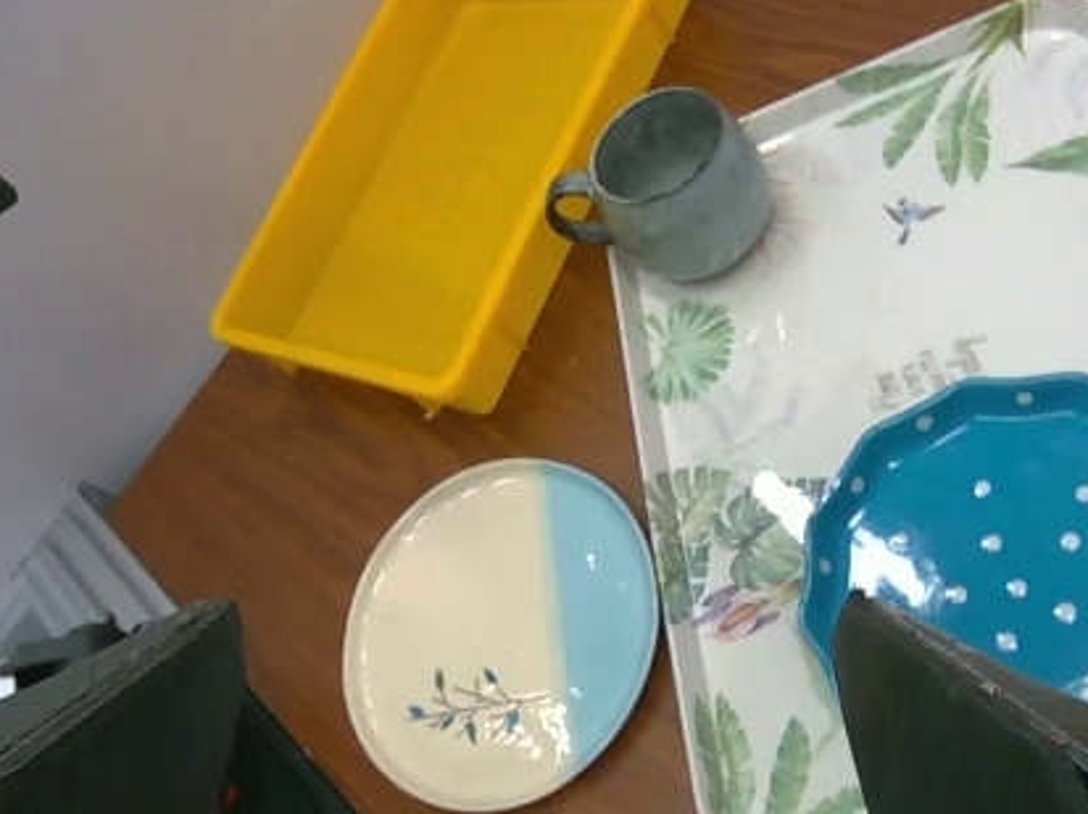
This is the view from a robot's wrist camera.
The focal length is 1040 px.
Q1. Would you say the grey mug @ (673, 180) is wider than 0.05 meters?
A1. Yes.

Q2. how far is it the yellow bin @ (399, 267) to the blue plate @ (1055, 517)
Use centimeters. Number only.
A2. 48.9

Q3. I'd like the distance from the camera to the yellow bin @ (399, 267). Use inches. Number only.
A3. 30.4

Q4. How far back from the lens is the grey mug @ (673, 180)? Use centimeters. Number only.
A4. 59.4

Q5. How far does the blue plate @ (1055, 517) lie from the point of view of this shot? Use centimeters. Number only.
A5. 47.3

